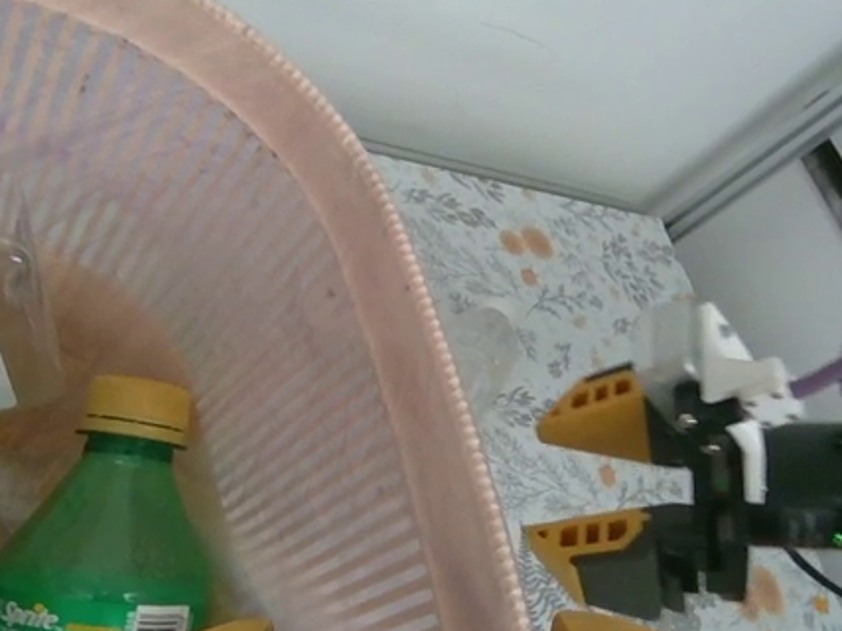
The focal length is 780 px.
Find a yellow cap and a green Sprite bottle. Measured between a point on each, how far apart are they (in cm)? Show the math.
Yellow cap: at (144, 409), depth ~ 22.7 cm
Green Sprite bottle: at (101, 580), depth ~ 20.6 cm
Gap in the image plane ~ 4.5 cm
Depth gap = 22.7 - 20.6 = 2.1 cm
Total distance = sqrt(gap in the image plane**2 + depth gap**2) = sqrt(4.5**2 + 2.1**2) = 5.0 cm
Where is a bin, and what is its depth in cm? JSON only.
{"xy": [219, 235], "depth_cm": 21.7}
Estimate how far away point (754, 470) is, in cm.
31.4
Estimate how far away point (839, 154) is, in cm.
91.4
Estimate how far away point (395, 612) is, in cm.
17.8
